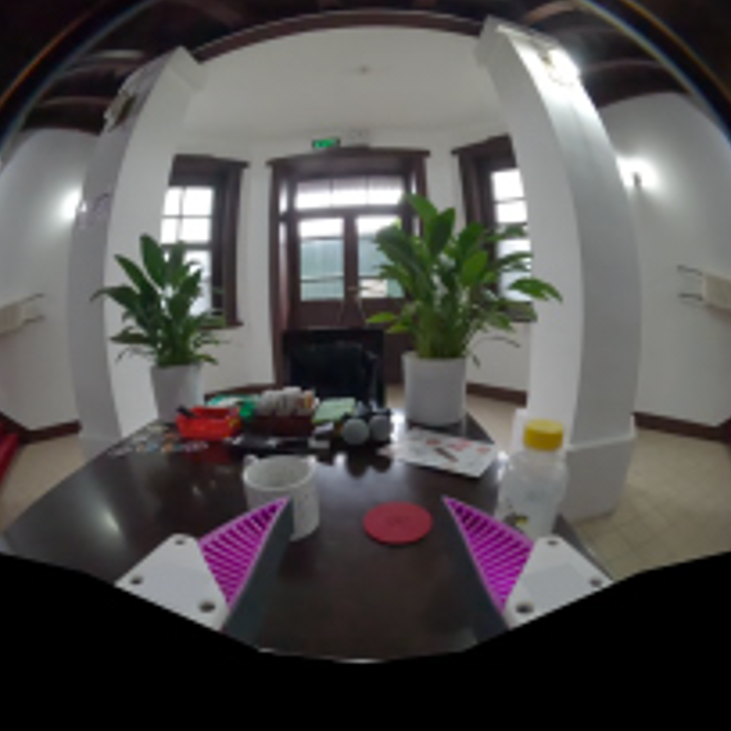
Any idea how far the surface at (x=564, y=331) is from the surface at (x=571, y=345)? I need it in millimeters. Estimated: 79 millimeters.
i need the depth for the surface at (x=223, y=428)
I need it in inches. Somewhere near 24.9 inches.
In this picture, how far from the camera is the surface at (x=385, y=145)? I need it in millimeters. About 3031 millimeters from the camera.
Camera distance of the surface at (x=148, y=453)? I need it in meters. It's about 0.542 meters away.
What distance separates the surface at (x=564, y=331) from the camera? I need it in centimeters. Maybe 112.5 centimeters.
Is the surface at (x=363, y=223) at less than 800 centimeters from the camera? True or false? True
